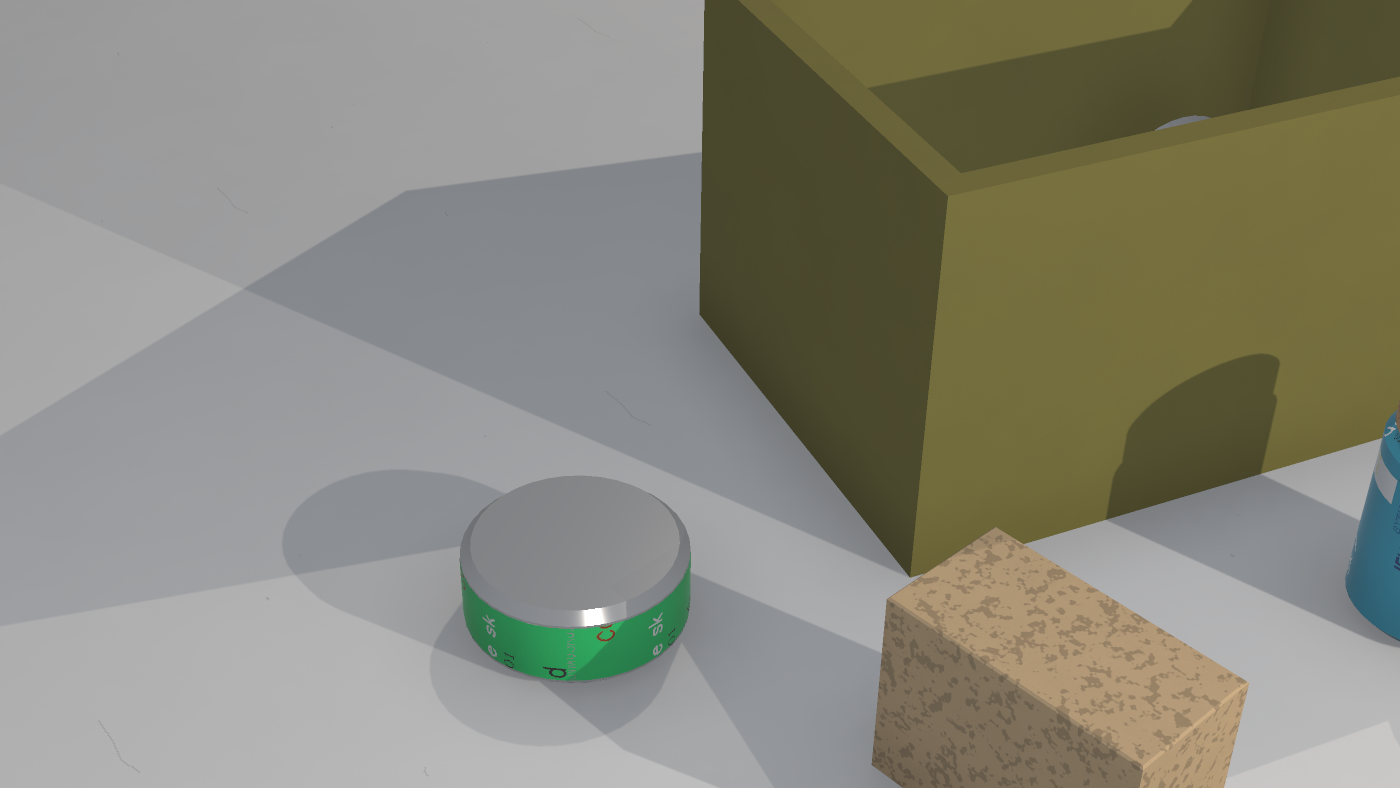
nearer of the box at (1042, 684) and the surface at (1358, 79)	The box at (1042, 684)
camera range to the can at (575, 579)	719 mm
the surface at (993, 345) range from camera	725 mm
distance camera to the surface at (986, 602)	648 mm
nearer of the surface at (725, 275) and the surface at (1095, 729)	The surface at (1095, 729)
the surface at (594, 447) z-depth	840 mm
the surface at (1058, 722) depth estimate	610 mm
